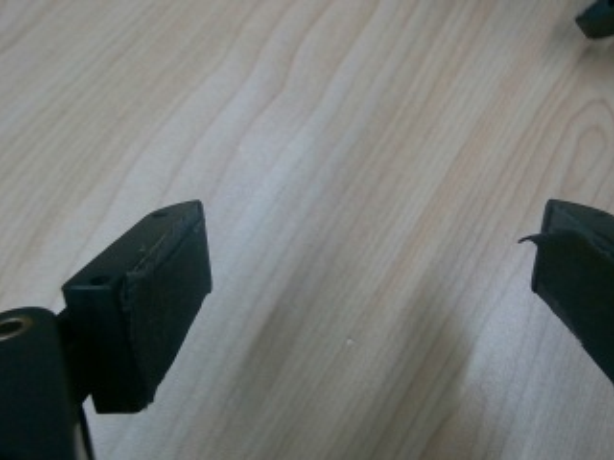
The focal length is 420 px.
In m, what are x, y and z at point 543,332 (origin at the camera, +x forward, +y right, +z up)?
(0.119, 0.071, -0.031)

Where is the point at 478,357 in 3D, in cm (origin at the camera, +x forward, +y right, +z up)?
(11.8, 5.0, -3.7)

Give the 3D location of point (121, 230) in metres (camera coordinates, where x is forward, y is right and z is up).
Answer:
(0.141, -0.060, 0.000)

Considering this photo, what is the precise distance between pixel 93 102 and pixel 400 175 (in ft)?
0.385

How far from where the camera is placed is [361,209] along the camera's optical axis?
0.456 ft

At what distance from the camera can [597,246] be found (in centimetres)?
7.3

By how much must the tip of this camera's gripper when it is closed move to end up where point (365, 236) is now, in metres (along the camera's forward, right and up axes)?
(0.025, 0.000, 0.000)

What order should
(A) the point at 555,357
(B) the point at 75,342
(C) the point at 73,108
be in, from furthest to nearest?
(C) the point at 73,108 > (A) the point at 555,357 > (B) the point at 75,342

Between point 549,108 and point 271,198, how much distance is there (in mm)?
111

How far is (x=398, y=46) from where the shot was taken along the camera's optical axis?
0.167 meters

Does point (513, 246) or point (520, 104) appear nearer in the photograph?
point (513, 246)

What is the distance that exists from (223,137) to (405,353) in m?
0.097

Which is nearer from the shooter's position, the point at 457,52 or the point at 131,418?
the point at 131,418

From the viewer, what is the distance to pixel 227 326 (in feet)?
0.415

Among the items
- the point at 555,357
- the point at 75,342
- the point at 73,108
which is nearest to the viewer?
the point at 75,342

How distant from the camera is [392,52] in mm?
166

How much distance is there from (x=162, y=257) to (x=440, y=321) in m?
0.082

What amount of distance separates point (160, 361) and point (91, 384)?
0.011m

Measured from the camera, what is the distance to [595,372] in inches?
4.49

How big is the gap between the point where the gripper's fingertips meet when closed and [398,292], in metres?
0.026

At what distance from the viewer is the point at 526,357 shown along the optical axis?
117mm

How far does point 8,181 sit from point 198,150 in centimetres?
6.4

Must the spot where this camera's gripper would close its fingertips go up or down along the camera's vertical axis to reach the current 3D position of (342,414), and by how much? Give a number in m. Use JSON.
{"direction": "down", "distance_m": 0.049}

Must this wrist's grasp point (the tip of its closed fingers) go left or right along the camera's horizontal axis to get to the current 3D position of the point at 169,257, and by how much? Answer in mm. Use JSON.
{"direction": "left", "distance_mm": 46}

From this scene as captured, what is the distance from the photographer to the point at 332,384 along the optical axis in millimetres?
118

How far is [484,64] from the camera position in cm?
16.1
